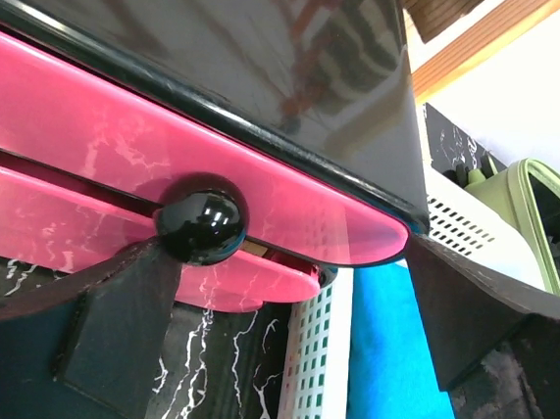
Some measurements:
> Would getting the basket at x=313, y=400 to the small black knob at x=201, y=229 involve moving it closer to the camera or farther from the camera?
closer
> Is the small black knob narrow enough for the fingers, given they open to 0.016 m? Return a boolean.
false
> Would a person carrying the basket at x=313, y=400 over to the small black knob have to move it toward the right or the left side of the photo?
left
> If someone slid the basket at x=313, y=400 over to the small black knob, would it travel up or down in the frame?
up
